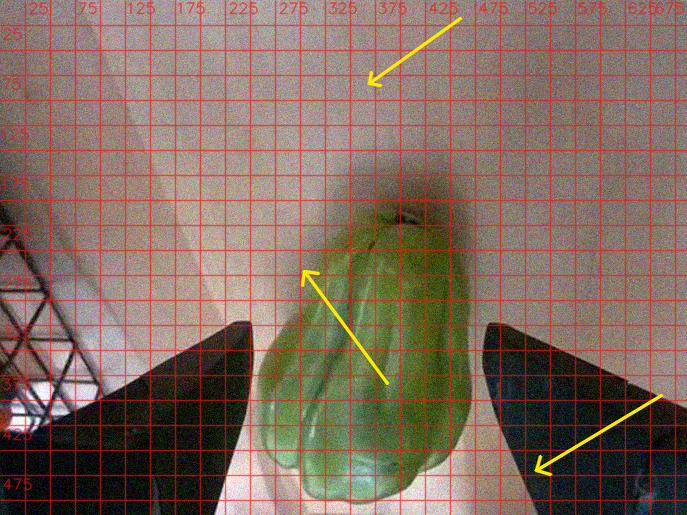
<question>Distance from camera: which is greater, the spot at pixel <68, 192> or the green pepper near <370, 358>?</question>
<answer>The spot at pixel <68, 192>.</answer>
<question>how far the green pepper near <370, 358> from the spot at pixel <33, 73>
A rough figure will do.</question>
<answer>13 cm.</answer>
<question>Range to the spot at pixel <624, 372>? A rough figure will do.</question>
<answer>19 cm.</answer>
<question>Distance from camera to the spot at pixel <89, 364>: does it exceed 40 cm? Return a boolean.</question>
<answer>False</answer>
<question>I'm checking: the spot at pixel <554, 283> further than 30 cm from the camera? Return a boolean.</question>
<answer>False</answer>
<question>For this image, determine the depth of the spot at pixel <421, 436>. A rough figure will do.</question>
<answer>14 cm.</answer>
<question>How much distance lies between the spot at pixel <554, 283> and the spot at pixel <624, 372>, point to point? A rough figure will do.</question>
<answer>6 cm.</answer>
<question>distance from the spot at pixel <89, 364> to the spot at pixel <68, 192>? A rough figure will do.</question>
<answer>9 cm.</answer>
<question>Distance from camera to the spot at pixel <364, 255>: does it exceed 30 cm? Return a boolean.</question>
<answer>False</answer>
